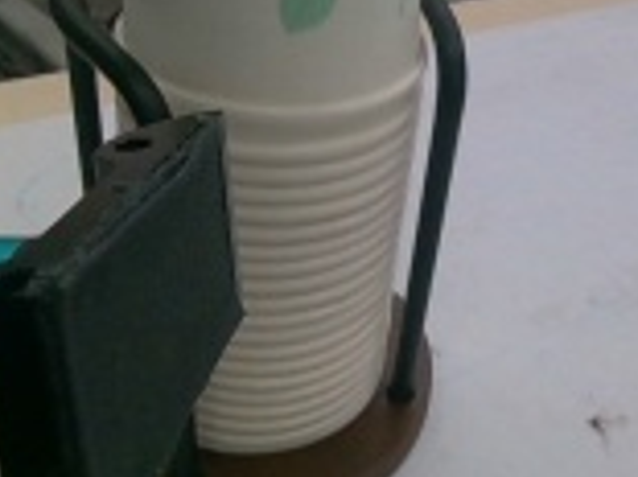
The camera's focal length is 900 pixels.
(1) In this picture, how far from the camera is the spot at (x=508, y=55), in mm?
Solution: approx. 476 mm
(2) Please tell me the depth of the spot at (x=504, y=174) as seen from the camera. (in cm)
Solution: approx. 38.5 cm
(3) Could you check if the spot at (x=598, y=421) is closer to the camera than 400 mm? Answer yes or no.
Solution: yes
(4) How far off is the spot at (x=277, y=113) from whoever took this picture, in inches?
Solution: approx. 7.3 in
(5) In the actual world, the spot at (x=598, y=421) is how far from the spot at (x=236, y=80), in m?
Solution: approx. 0.167 m
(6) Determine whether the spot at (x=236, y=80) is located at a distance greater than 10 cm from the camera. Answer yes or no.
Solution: yes
